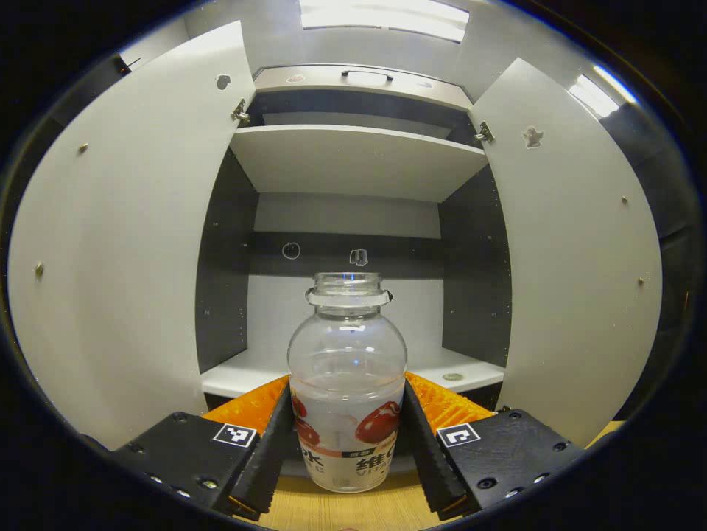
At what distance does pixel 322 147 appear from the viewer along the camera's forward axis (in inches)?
13.78

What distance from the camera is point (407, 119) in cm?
41.8

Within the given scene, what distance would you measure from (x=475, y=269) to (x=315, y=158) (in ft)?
1.242

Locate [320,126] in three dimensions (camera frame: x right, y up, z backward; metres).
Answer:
(-0.050, 0.248, -0.308)

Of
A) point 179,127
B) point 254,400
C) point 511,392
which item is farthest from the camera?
point 511,392

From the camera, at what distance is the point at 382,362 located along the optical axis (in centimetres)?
9.9

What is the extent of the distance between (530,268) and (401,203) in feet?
1.183

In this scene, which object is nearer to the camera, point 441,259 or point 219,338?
point 219,338

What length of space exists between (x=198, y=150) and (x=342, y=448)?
13.20 inches

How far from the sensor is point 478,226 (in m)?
0.398

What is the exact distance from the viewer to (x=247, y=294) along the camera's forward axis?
484 mm

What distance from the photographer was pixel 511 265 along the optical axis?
30.1cm

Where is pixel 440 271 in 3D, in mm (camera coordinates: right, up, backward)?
(210, -17, -538)

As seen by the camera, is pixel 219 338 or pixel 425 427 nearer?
pixel 425 427

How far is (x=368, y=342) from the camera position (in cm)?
10.2

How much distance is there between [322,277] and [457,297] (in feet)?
1.419

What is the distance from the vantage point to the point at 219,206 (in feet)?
0.997

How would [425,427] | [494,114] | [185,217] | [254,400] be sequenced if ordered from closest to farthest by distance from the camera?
1. [425,427]
2. [254,400]
3. [185,217]
4. [494,114]

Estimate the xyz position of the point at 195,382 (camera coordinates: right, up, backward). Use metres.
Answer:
(-0.186, -0.156, -0.199)

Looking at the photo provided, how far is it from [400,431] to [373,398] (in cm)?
4.2

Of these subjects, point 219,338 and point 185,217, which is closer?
point 185,217

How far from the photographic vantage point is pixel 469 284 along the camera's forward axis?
42.8 centimetres

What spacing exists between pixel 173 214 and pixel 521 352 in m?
0.470
